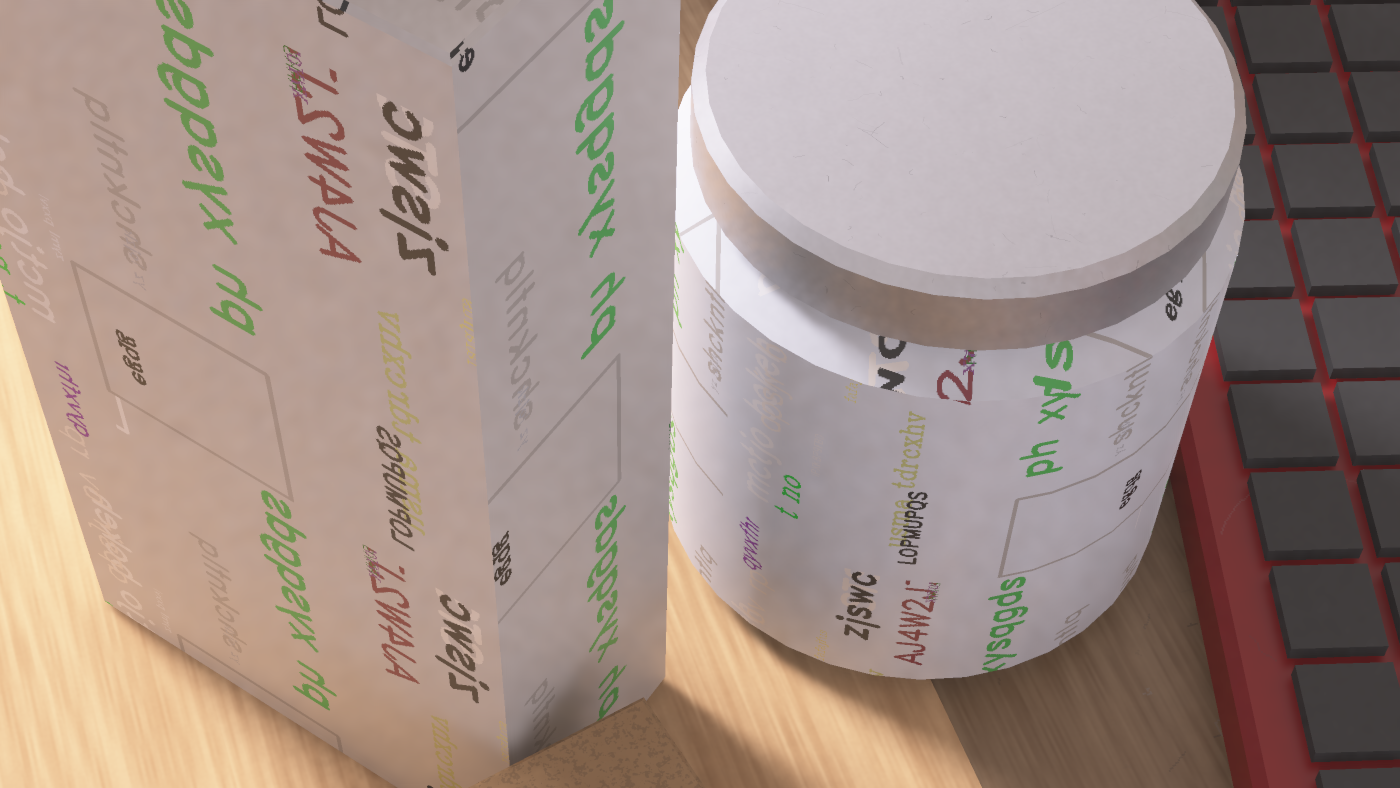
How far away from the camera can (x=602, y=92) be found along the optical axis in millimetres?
269

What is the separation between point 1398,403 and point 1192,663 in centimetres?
6.0

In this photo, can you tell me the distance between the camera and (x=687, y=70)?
48.6cm

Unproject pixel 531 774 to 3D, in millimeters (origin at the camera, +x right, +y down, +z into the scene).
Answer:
(-24, 55, 343)

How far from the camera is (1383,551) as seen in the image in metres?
0.398

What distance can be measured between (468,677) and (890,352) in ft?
0.246

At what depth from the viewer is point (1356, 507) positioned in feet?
1.332

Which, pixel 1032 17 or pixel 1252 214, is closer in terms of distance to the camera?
pixel 1032 17

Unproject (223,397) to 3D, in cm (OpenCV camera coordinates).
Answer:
(-6.4, 0.0, 32.0)

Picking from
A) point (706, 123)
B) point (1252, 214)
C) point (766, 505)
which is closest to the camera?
point (706, 123)

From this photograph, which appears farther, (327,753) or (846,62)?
(327,753)

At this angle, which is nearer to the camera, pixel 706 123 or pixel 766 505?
pixel 706 123

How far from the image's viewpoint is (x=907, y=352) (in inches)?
13.04

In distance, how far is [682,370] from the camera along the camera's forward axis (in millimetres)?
371

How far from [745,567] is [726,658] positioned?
0.071 ft

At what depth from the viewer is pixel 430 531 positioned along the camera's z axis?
31.1 cm

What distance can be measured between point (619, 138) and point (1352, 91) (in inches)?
9.17

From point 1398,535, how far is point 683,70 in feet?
0.568

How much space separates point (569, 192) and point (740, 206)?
6.1 cm

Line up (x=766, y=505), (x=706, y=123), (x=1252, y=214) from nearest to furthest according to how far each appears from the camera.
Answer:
(x=706, y=123) < (x=766, y=505) < (x=1252, y=214)

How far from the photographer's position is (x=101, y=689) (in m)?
0.393

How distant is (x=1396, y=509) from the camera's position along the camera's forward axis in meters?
0.402

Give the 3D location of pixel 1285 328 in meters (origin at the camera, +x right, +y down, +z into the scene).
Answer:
(0.105, -0.012, 0.426)
